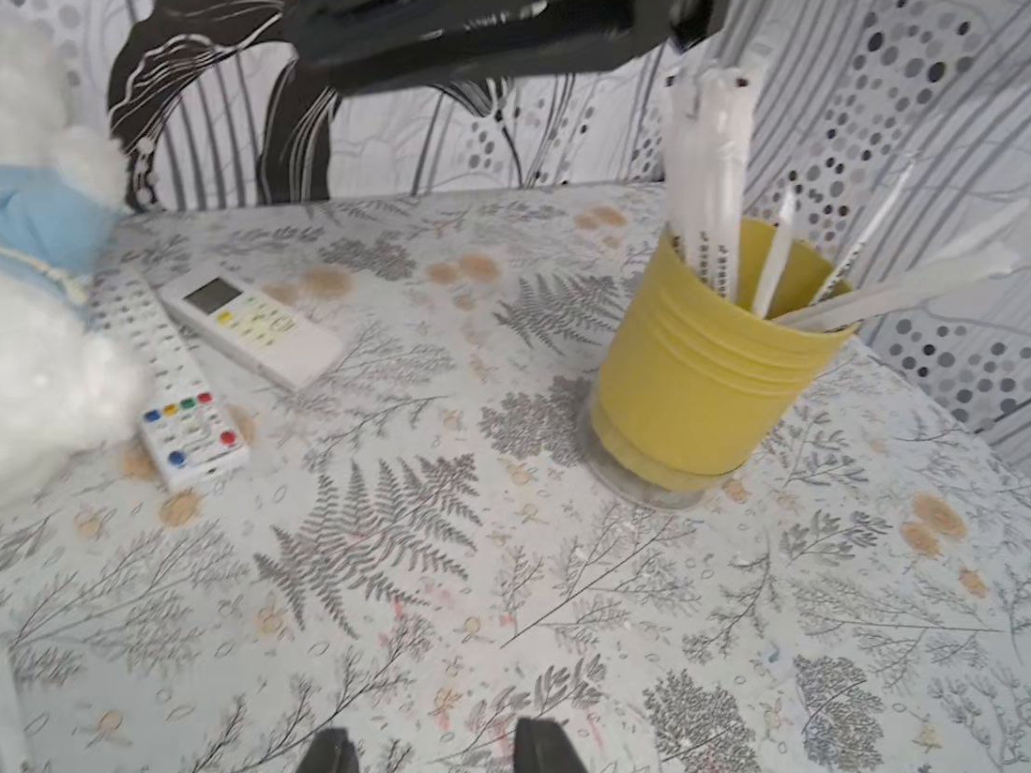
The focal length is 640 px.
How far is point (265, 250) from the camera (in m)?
0.530
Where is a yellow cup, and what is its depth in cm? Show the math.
Position in the image: (703, 373)
Opposite edges: (630, 305), (773, 426)
Size in pixels = √((773 - 630)² + (426 - 305)²) = 187 px
Real size ≈ 10.4 cm
Distance = focal length · real size / size in pixels = 640 · 10.4 / 187 = 35.6 cm
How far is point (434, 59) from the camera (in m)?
0.163
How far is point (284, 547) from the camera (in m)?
0.351
